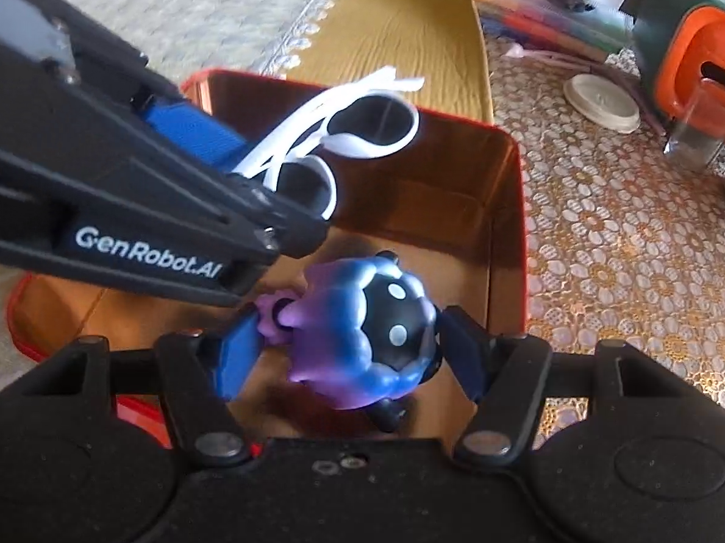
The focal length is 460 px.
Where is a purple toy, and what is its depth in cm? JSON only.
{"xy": [358, 337], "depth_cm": 11.6}
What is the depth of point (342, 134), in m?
0.200
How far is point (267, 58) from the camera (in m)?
0.377
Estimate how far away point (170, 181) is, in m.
0.083
